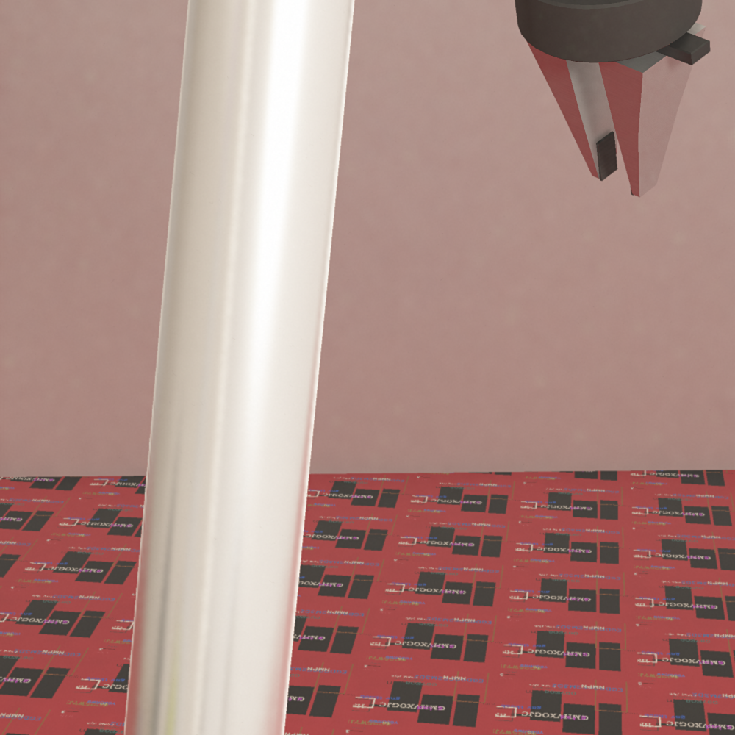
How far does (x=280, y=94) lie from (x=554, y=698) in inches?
93.14

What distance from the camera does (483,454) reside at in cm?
364.7

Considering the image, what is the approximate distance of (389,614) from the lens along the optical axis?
301.1cm

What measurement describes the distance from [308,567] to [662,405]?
867mm

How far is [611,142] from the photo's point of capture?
2.647ft

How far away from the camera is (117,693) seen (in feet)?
8.97

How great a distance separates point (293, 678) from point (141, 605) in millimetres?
2348

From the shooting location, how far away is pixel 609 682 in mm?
2782

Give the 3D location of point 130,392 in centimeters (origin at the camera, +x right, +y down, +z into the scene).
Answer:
(-46.4, 4.8, 357.0)

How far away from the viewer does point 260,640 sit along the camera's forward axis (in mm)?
468

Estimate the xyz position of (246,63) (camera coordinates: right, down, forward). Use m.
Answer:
(-0.030, -0.075, 0.451)

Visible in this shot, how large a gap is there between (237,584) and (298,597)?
2631mm

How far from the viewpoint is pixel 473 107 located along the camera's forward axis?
3.44m

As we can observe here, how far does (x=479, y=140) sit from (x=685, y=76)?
271.8cm

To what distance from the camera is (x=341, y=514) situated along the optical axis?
11.267 feet

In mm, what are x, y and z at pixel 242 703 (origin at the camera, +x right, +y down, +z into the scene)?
(-32, 86, 468)

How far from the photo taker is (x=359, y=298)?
3539 millimetres

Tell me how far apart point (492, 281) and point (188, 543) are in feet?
10.17
